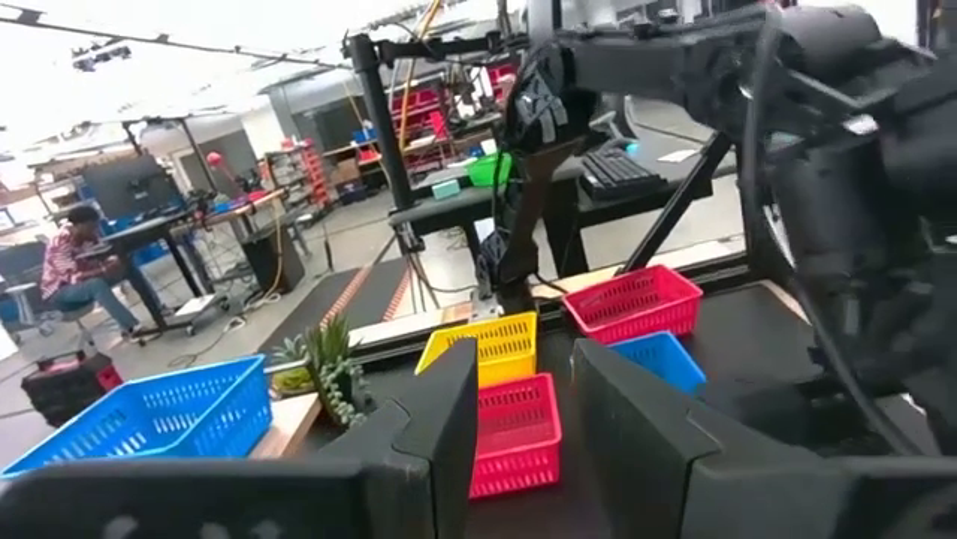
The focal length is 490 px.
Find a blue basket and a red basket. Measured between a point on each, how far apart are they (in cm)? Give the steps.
Blue basket: at (181, 406), depth ≈ 41.8 cm
Red basket: at (519, 424), depth ≈ 53.5 cm
Gap in the image plane ≈ 30.7 cm
Depth gap = 53.5 - 41.8 = 11.7 cm
Distance = √(gap in the image plane² + depth gap²) = √(30.7² + 11.7²) = 32.9 cm
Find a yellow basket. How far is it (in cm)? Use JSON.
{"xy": [506, 334], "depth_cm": 68.8}
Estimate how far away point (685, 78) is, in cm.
28.3
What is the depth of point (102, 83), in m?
4.105
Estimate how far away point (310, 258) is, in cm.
454.4
